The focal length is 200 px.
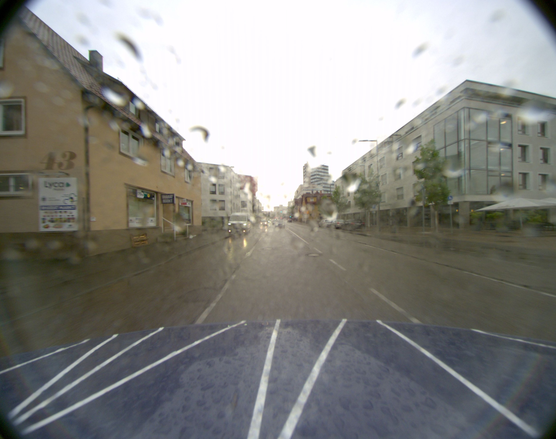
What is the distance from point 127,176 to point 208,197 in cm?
2324

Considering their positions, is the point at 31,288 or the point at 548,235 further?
the point at 548,235

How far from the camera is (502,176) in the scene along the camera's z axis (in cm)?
2056

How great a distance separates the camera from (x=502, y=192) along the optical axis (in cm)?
2387

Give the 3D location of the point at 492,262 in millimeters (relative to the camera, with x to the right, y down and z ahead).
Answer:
(7946, 1505, 7276)

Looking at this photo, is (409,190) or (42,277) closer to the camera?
(42,277)

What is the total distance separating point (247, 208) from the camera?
209 feet

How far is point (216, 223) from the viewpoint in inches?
1172

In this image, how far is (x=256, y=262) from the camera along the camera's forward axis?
7728 mm

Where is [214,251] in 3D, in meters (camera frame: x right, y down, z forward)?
(-3.55, 1.66, 10.79)

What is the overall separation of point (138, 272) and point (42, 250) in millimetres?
5006

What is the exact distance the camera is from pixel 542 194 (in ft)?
72.3

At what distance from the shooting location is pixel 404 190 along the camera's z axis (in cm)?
2845

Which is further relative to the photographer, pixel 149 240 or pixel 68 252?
pixel 149 240

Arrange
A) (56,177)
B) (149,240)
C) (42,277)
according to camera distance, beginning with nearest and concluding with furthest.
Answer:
(42,277)
(56,177)
(149,240)

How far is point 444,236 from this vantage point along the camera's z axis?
15496mm

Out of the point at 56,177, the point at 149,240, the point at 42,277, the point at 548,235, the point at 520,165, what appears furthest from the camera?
the point at 520,165

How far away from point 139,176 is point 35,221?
15.4 ft

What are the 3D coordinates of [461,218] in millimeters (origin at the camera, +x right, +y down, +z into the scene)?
(18597, -267, 19948)

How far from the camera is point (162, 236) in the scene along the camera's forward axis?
13.1 m

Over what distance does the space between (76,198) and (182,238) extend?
7.31 m

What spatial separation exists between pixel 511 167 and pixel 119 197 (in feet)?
115

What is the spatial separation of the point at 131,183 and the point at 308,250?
10.5m
